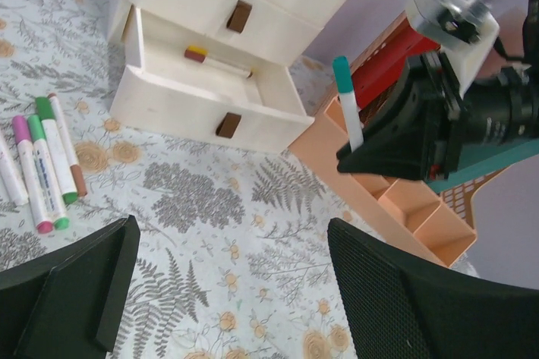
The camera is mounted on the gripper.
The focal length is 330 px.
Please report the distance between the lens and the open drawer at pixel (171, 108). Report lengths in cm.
37.6

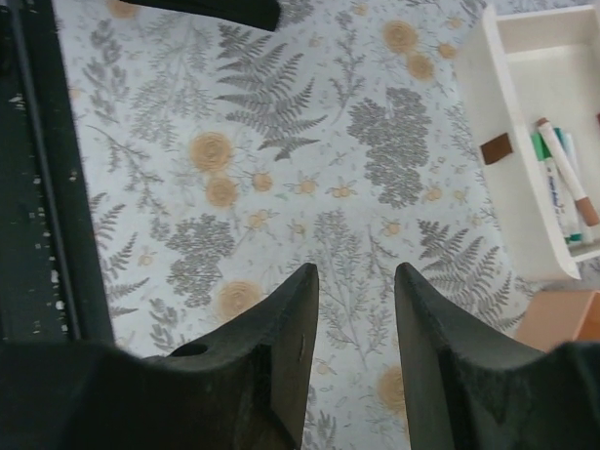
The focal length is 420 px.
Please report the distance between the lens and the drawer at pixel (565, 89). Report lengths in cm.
47.7

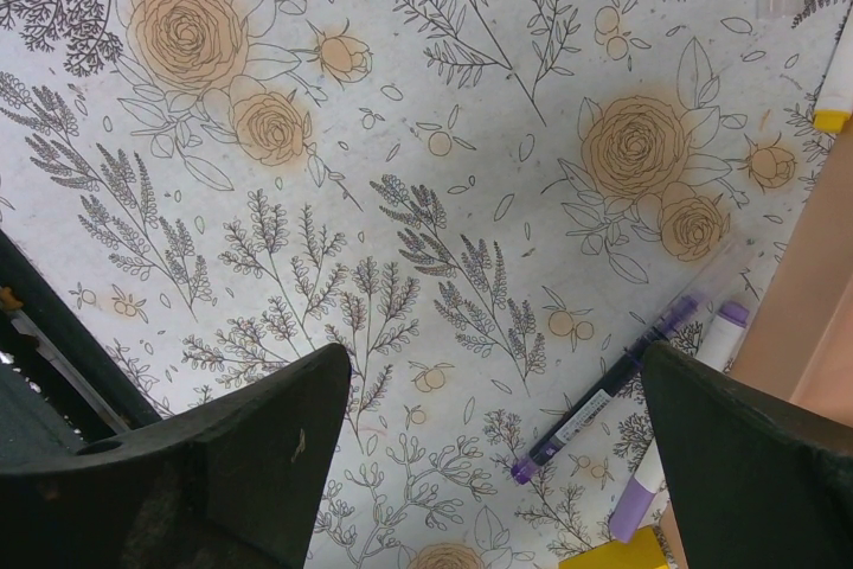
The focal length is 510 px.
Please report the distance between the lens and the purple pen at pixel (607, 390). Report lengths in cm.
22.1

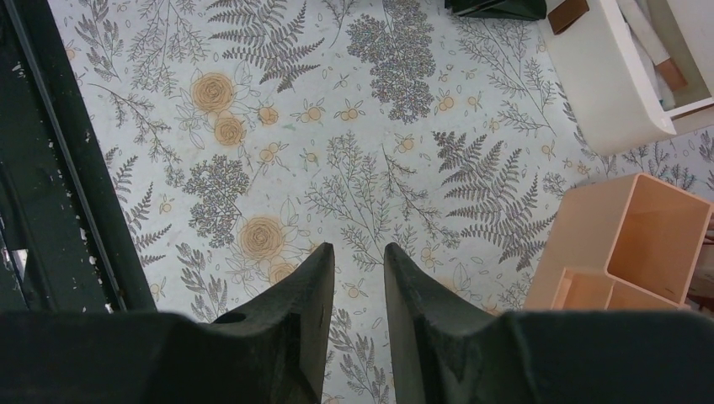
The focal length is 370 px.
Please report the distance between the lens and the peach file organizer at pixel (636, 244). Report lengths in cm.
31.7

